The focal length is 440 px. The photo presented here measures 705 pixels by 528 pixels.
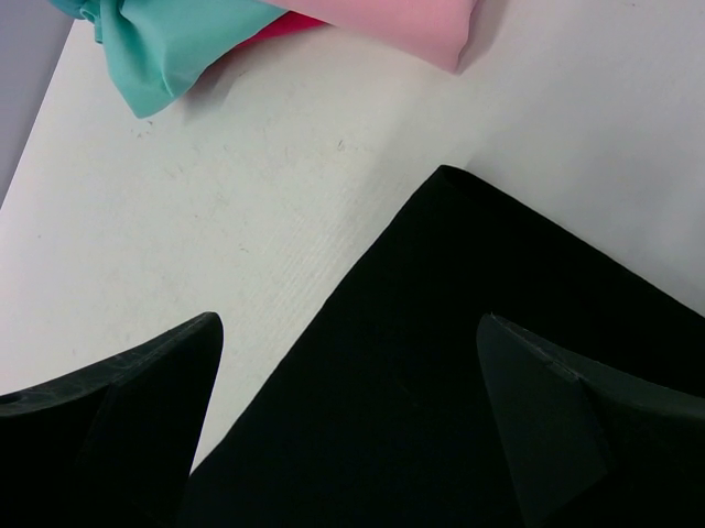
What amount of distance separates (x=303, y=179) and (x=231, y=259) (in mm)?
79

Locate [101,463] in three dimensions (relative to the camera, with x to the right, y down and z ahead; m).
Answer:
(-0.046, 0.038, 0.080)

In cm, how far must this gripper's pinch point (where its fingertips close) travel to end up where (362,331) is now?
10.4

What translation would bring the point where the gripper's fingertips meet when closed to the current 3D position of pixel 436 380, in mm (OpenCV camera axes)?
(48, 43, 78)

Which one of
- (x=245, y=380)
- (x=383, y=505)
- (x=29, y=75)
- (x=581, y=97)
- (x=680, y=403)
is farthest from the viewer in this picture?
(x=29, y=75)

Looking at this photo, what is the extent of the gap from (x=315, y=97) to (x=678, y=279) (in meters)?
0.216

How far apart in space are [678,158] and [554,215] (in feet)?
0.170

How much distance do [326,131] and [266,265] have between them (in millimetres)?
95

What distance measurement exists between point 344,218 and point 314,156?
1.80 inches

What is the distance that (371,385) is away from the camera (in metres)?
0.246

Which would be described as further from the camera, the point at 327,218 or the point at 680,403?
the point at 327,218

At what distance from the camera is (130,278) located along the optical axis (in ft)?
1.185

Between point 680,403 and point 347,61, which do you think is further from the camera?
point 347,61

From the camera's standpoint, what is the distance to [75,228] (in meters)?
0.406

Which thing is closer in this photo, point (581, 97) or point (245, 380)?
point (581, 97)

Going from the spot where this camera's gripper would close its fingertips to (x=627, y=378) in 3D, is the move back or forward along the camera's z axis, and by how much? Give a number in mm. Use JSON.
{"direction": "back", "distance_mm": 64}

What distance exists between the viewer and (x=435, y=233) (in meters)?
0.230

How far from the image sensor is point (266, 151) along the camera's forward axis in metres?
0.292

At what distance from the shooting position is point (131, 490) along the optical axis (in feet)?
0.297

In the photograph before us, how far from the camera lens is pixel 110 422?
8.3 cm

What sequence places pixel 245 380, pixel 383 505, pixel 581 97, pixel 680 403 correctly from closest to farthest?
pixel 680 403
pixel 581 97
pixel 383 505
pixel 245 380

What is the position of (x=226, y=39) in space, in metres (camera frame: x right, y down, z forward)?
(-0.074, -0.134, 0.258)

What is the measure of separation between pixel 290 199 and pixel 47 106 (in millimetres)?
338

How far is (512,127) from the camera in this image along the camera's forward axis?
21.3cm

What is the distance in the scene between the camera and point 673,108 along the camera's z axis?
7.12 inches

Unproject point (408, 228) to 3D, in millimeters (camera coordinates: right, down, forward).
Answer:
(32, -19, 238)

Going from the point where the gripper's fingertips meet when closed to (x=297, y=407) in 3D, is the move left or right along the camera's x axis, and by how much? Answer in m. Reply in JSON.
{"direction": "left", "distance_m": 0.030}
